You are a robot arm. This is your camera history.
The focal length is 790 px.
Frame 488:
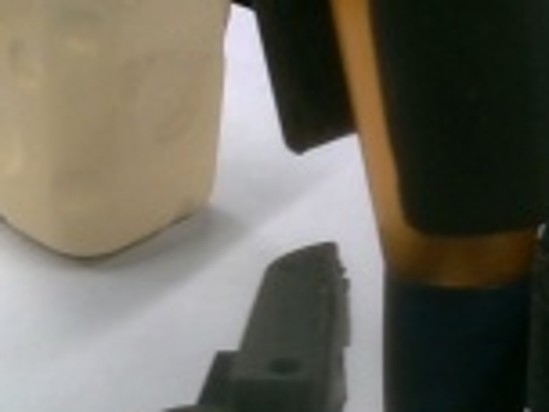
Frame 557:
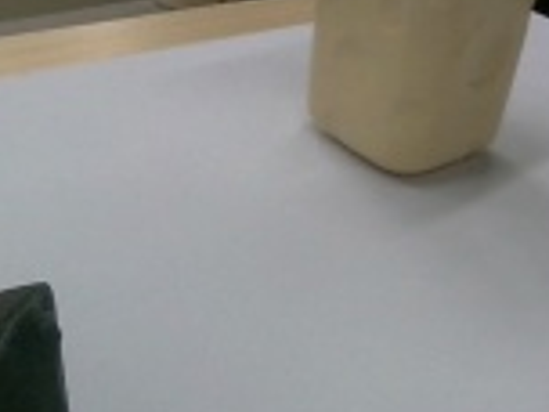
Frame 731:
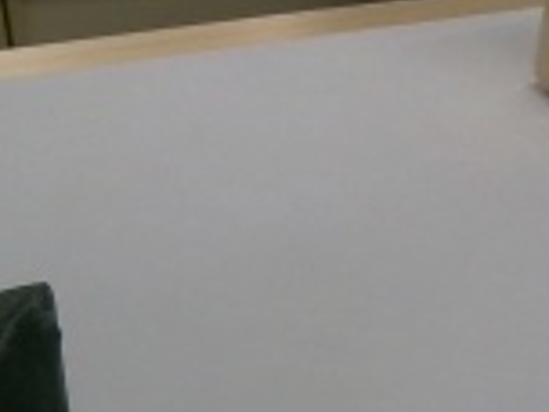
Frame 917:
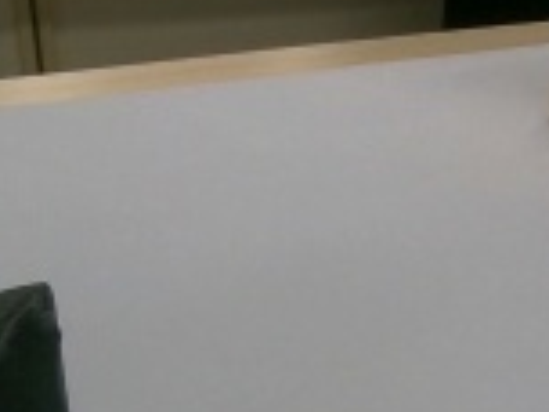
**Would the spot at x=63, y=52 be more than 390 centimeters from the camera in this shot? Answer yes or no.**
no

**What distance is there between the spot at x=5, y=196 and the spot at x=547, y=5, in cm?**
roughly 124.2 centimeters

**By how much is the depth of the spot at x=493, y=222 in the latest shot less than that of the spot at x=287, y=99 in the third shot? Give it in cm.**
7.0 centimeters

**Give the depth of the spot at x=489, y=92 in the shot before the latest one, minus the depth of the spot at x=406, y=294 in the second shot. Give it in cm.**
15.4 centimeters

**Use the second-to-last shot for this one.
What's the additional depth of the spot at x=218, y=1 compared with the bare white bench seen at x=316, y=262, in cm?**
roughly 142.6 centimeters

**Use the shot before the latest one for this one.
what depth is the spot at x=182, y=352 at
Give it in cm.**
roughly 25.8 centimeters

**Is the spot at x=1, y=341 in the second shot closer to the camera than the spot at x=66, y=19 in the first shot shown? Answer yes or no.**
yes

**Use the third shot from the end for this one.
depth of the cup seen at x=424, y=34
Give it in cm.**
roughly 33.4 centimeters

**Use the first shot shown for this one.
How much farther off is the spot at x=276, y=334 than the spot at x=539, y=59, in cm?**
roughly 2.0 centimeters

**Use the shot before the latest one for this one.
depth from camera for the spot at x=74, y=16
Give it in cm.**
roughly 159.5 centimeters

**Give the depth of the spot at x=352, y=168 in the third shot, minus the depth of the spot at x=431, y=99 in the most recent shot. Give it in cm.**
-12.1 centimeters

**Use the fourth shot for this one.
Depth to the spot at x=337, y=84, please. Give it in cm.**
roughly 50.5 centimeters

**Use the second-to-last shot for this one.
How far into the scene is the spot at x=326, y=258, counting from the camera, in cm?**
roughly 30.7 centimeters

